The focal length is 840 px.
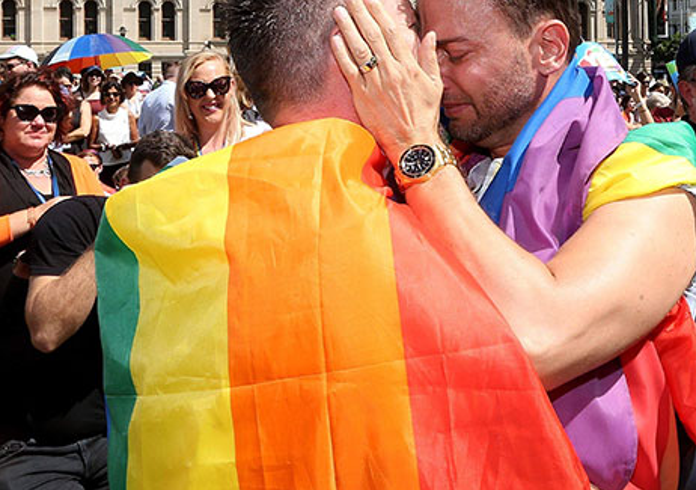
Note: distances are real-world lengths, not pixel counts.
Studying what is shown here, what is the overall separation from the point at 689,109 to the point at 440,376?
272cm

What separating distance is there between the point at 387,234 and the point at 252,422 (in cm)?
33

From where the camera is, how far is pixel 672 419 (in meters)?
1.49

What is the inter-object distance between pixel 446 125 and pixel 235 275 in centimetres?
70

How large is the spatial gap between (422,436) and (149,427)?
43cm

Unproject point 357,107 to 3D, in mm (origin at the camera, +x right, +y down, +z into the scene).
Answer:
(17, -229, 1391)

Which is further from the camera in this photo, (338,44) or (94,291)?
(94,291)

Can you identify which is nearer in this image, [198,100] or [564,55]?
[564,55]

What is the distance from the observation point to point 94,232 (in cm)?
268

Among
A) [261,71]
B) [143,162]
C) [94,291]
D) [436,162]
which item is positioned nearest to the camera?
[436,162]

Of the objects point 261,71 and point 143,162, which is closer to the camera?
point 261,71

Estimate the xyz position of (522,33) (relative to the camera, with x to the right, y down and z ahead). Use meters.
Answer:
(0.35, -0.42, 1.64)

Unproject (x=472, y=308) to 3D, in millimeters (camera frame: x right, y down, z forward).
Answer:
(174, 88, 1173)

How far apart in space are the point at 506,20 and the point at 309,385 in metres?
0.86

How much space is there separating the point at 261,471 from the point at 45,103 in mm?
3031

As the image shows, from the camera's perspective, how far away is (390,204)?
4.08 ft

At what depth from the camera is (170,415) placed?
129 cm

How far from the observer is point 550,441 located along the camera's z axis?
3.86ft

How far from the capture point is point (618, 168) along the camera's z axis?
146 centimetres

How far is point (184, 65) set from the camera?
429cm

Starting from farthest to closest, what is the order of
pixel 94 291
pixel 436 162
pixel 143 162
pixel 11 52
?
pixel 11 52 > pixel 143 162 > pixel 94 291 > pixel 436 162

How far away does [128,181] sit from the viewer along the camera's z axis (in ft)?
13.4

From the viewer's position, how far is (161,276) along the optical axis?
1306 millimetres
